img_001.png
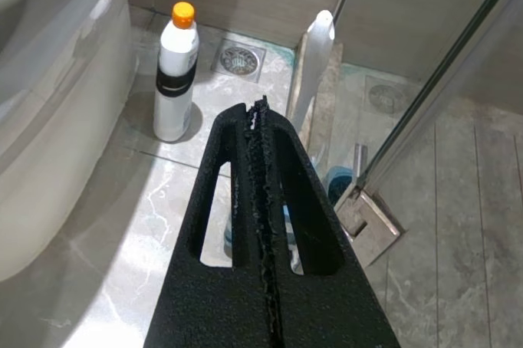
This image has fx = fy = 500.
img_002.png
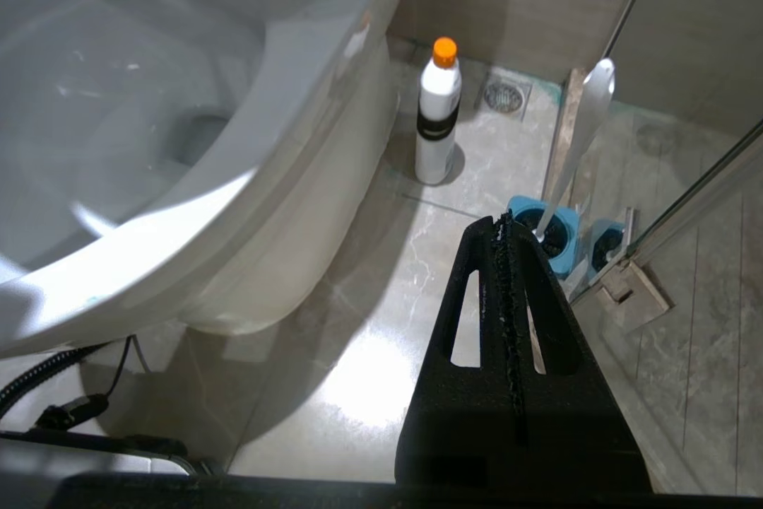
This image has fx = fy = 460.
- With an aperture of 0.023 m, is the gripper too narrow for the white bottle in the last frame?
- Yes.
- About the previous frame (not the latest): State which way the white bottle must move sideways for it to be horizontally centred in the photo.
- Right.
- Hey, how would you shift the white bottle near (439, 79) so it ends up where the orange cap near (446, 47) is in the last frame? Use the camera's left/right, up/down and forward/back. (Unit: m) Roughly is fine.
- Right 0.01 m / up 0.04 m / back 0.01 m.
